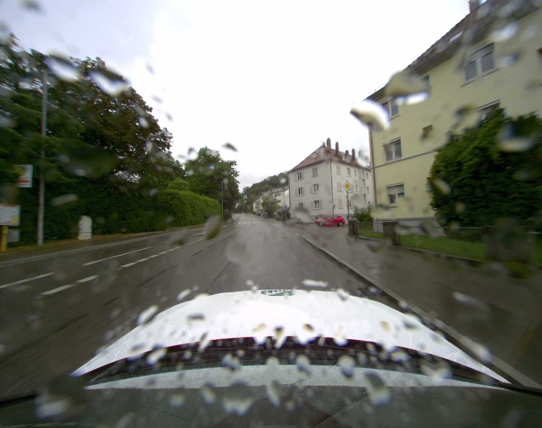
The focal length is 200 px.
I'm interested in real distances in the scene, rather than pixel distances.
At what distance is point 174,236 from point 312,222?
2347cm

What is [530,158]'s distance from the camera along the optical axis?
564cm

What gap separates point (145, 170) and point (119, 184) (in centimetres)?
238

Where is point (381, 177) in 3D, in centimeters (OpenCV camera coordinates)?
(713, -235, 1350)

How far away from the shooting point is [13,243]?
8.25m

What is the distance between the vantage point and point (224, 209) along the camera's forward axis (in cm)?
4200

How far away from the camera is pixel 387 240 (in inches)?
315

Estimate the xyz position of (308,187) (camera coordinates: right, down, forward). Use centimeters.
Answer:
(577, -430, 3508)

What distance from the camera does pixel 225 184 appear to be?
4281 cm

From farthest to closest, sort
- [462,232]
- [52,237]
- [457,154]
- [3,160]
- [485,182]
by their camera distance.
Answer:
[52,237]
[3,160]
[457,154]
[485,182]
[462,232]

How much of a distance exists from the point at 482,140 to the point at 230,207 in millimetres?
47589

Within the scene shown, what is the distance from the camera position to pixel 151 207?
1692cm

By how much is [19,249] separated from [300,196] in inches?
1275

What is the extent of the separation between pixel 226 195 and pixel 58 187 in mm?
30508

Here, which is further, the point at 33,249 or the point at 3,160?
the point at 33,249

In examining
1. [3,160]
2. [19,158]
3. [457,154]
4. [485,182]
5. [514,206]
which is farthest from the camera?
[19,158]

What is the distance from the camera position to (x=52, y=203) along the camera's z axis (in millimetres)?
9635

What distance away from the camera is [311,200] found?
34.6m

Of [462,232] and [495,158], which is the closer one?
[462,232]

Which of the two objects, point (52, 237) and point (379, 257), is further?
point (52, 237)

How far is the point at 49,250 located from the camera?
8526 millimetres

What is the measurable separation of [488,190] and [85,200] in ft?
58.0

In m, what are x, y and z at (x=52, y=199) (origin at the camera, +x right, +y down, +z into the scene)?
(-10.55, -0.64, 9.63)
